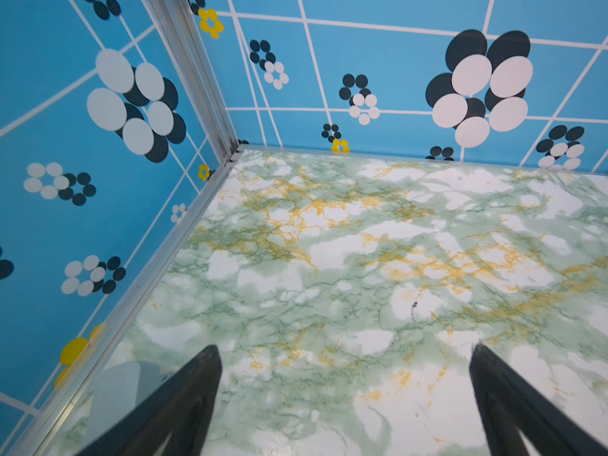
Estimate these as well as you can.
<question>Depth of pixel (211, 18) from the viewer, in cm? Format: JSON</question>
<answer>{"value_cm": 39.2}</answer>
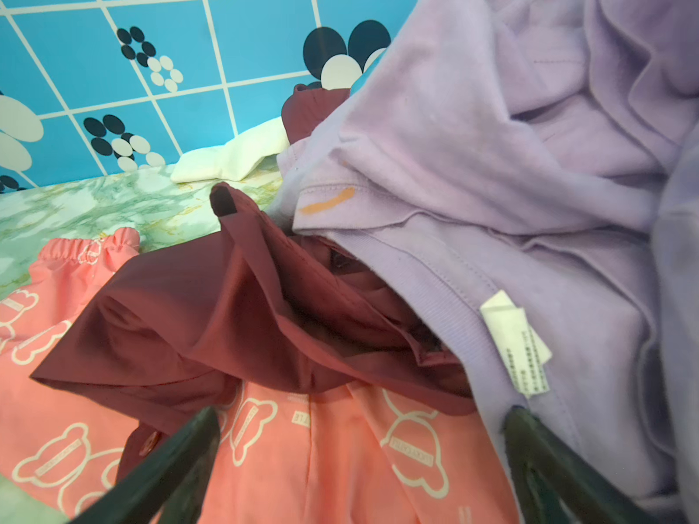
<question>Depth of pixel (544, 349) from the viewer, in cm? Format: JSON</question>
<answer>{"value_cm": 9.4}</answer>
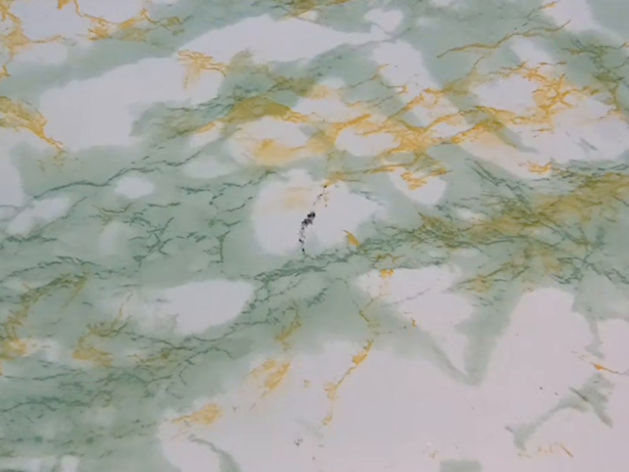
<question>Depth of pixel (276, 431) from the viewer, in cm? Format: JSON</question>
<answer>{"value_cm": 25.6}</answer>
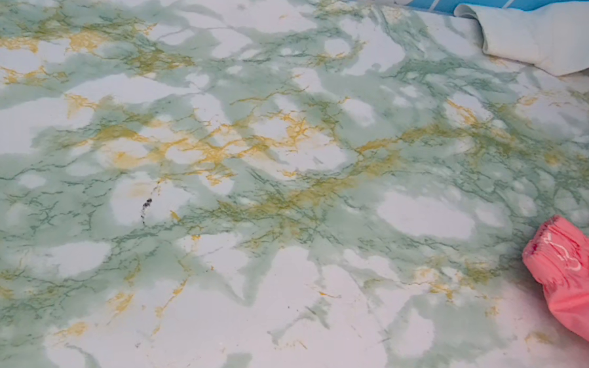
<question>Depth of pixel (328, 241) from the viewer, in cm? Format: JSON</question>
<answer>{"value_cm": 34.7}</answer>
